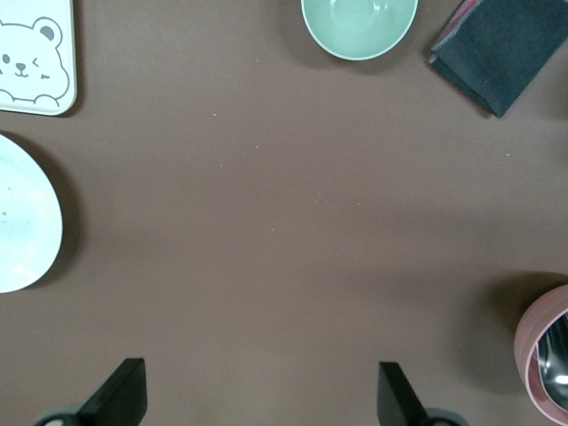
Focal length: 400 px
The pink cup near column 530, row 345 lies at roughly 18.2 inches from the camera.
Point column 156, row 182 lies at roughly 20.5 inches from the camera.
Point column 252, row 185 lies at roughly 20.3 inches from the camera.
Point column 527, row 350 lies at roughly 18.3 inches from the camera.
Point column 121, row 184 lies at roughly 20.6 inches from the camera.
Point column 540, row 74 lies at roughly 18.4 inches from the camera.
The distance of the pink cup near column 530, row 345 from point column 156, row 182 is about 20.1 inches.
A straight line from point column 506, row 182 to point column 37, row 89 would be 23.7 inches long.
